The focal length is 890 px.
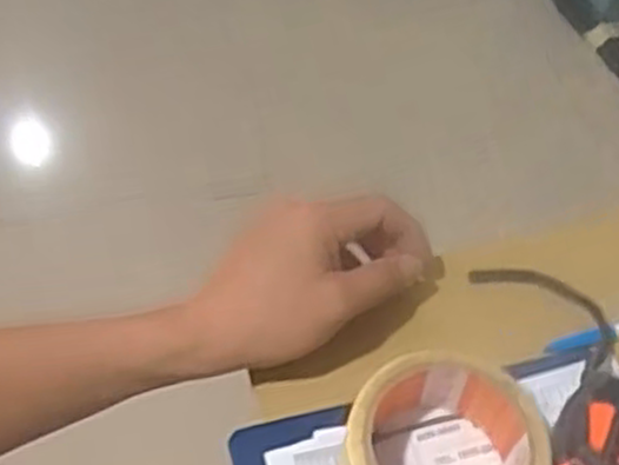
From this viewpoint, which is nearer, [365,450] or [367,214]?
[365,450]

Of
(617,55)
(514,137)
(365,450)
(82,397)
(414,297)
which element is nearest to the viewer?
(365,450)

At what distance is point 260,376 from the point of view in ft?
1.692

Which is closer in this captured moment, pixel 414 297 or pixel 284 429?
pixel 284 429

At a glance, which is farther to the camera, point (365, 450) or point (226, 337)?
point (226, 337)

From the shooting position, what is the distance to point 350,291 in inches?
19.55

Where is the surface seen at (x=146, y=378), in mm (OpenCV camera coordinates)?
(-87, 78, 479)

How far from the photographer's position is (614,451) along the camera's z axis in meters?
0.444

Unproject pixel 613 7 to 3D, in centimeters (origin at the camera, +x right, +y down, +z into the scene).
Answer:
(82.1, -60.6, 240.0)

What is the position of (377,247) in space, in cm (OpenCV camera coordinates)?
(4.0, 0.9, 53.1)

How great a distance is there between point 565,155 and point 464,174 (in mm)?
364

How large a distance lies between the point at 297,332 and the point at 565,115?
86.76 inches

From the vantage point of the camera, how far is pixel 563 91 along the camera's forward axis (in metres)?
2.520

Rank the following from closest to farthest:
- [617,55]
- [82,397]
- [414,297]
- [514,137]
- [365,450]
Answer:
1. [365,450]
2. [82,397]
3. [414,297]
4. [617,55]
5. [514,137]

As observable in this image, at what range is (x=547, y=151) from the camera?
8.439ft

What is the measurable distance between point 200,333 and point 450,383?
0.443 ft

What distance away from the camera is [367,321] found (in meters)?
0.515

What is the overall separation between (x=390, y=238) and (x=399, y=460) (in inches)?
5.12

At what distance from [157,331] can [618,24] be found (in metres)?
2.206

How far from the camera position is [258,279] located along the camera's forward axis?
49.0 cm

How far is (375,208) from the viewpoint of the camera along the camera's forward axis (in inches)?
20.36

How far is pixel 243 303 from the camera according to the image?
48.6 centimetres

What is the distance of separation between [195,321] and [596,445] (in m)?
0.218
